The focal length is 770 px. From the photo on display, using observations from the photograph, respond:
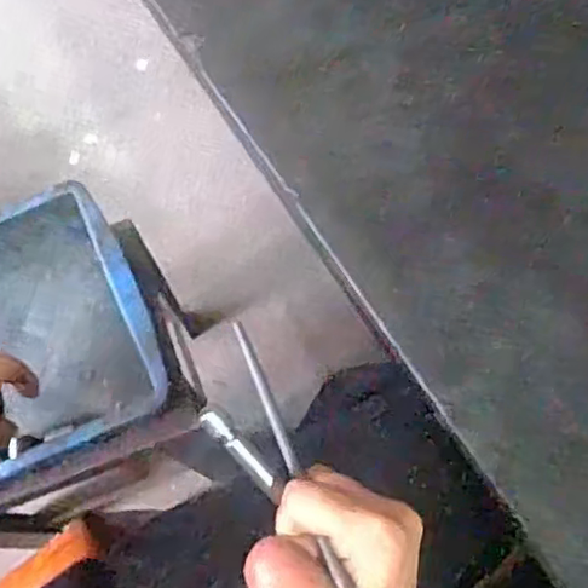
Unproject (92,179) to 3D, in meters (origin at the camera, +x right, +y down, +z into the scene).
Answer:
(-0.282, -0.160, 1.065)

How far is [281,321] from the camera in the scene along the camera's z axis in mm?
1010

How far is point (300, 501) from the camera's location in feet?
1.142

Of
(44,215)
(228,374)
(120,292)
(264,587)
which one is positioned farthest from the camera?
(228,374)

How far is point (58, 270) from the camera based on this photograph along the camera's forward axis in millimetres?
603

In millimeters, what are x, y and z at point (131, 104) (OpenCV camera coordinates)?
(-230, -267, 1069)

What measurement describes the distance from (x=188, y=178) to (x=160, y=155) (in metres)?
0.056

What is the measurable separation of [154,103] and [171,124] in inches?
1.61

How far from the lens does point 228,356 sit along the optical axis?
100.3 centimetres

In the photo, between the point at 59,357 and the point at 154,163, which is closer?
the point at 59,357

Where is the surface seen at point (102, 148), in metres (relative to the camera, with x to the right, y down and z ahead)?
(-0.271, -0.206, 1.073)

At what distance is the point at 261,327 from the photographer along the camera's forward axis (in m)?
1.010

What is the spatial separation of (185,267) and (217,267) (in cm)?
4.1

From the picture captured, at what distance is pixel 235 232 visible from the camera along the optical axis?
100.9 centimetres

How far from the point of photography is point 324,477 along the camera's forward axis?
365 mm

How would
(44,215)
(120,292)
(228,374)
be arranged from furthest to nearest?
(228,374) → (44,215) → (120,292)

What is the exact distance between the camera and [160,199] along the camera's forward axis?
103.7 centimetres

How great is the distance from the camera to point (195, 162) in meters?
1.030

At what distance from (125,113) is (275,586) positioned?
853 mm

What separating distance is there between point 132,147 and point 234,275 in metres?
0.238

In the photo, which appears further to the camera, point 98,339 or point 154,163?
point 154,163

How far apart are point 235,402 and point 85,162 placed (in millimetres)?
398

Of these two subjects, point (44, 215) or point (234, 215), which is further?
point (234, 215)
